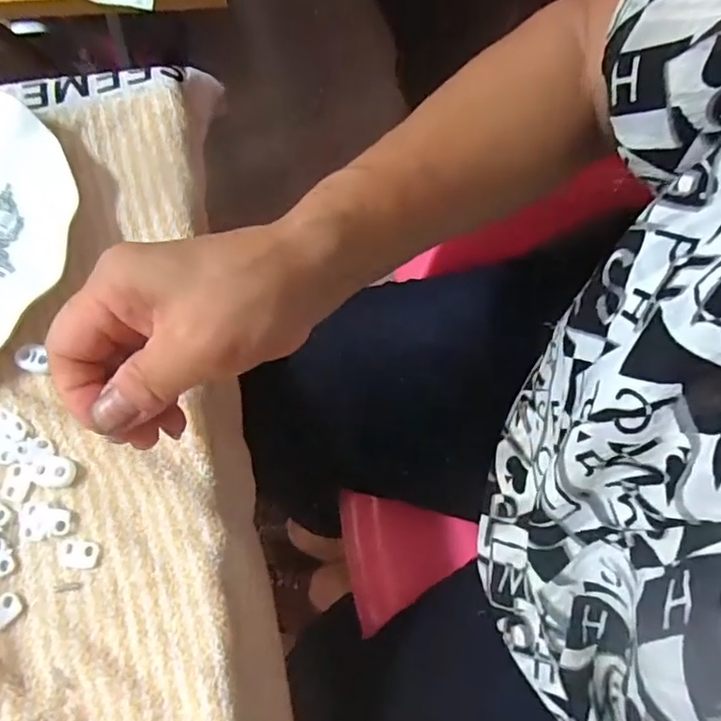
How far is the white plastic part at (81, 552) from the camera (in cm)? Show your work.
Edges: (57, 551), (100, 551)
Physical span ~ 2.1 cm
Span in the image = 100 - 57 = 43 px
Focal length ~ 570 px
Depth = focal length * physical span / span in the image = 570 * 2.1 / 43 = 27.8 cm
